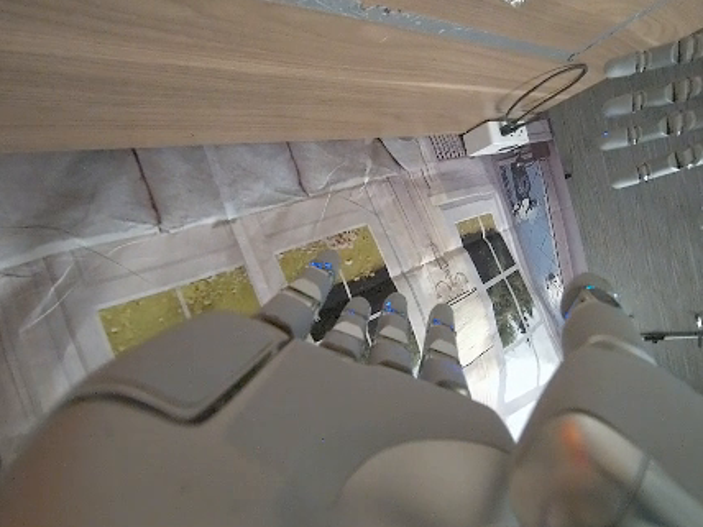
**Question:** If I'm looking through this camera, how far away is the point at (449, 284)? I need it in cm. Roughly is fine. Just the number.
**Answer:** 60

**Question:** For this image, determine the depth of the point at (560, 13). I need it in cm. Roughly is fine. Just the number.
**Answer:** 38

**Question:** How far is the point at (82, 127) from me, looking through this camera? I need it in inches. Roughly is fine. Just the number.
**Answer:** 16

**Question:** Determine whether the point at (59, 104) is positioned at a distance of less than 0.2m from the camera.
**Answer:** no

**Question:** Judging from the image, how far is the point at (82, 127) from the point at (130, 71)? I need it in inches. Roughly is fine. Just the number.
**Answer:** 4

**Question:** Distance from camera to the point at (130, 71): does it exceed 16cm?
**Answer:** yes

